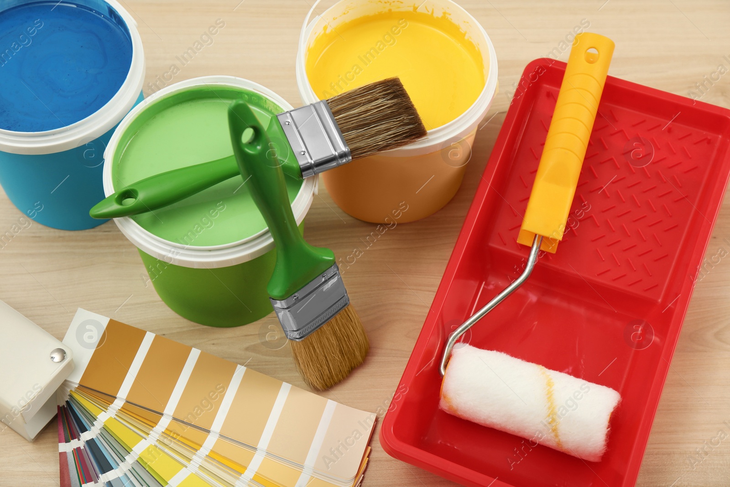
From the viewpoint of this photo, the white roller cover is 0.58 m away.
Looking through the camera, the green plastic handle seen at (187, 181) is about 0.56 m away.
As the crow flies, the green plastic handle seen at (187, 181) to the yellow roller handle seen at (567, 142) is 0.23 m.
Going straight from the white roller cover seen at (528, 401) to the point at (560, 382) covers 0.02 m.
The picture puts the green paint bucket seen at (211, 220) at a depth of 0.58 m.
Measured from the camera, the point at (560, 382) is 0.58 m away.
